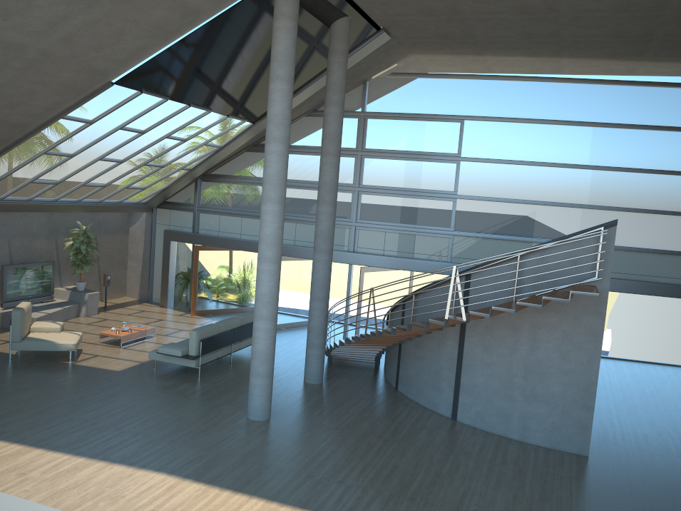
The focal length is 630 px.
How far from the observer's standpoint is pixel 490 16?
11.6m

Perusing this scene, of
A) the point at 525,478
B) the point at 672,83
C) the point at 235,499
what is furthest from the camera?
the point at 672,83

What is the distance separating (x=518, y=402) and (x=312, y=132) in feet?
29.6

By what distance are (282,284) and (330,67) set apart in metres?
6.70

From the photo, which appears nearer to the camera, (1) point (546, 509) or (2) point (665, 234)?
(1) point (546, 509)

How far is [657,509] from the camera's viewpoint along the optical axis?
26.5 feet

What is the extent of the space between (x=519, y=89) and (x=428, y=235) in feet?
13.0

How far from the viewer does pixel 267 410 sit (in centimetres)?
1013

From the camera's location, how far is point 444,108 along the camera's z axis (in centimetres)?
1512

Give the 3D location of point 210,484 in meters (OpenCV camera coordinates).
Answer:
(-1.61, 2.83, 7.81)

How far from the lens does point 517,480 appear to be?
8.61 meters

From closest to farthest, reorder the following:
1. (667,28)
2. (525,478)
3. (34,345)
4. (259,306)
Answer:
(525,478)
(259,306)
(667,28)
(34,345)

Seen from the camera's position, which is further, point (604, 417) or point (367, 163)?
point (367, 163)

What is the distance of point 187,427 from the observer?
9555 millimetres

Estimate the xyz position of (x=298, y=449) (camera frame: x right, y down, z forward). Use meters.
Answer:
(-0.61, 2.79, 9.09)

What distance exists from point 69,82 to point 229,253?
341 inches

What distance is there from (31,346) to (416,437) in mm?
7587

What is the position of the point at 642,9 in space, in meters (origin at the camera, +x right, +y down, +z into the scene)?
(5.01, -4.08, 10.53)

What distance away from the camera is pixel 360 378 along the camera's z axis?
42.2 feet

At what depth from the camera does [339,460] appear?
347 inches

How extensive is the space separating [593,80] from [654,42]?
194 cm

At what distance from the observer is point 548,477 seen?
879 cm
